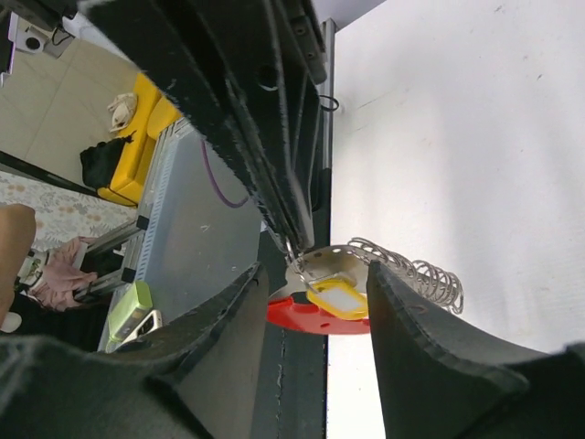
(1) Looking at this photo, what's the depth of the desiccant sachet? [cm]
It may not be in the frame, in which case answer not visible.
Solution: not visible
(2) What's the camera depth reading for the yellow tag? [cm]
It may not be in the frame, in which case answer not visible.
Solution: 20.0
